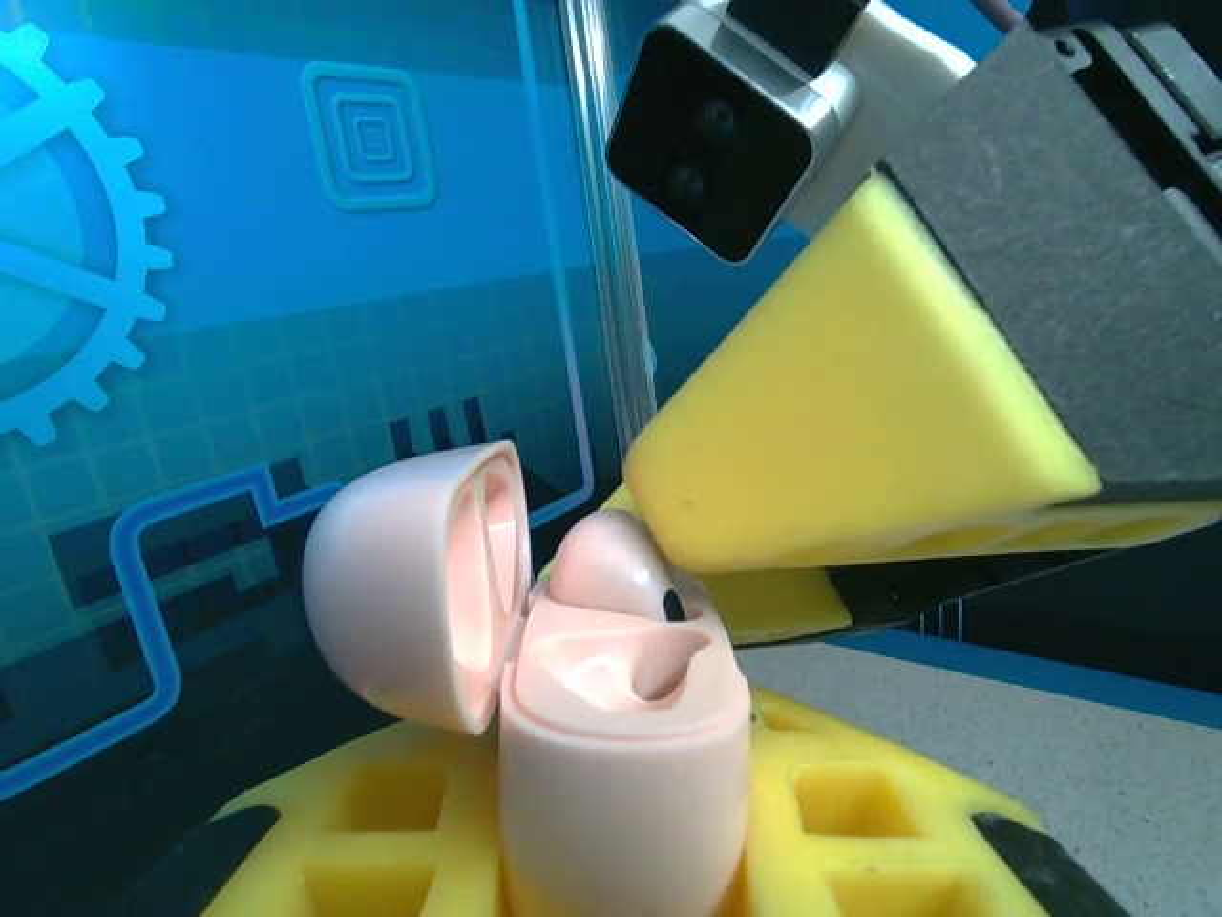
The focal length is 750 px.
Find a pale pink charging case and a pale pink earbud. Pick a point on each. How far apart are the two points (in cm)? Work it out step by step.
Pale pink charging case: pixel (669, 835), depth ~ 5.4 cm
Pale pink earbud: pixel (608, 568), depth ~ 7.7 cm
Gap in the image plane ~ 1.7 cm
Depth gap = 7.7 - 5.4 = 2.3 cm
Total distance = sqrt(gap in the image plane**2 + depth gap**2) = sqrt(1.7**2 + 2.3**2) = 2.9 cm
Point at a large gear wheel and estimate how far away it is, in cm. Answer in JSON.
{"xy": [62, 106], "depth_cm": 46.1}
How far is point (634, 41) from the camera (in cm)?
77.6
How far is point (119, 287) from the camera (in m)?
0.491
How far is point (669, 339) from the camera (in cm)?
85.6
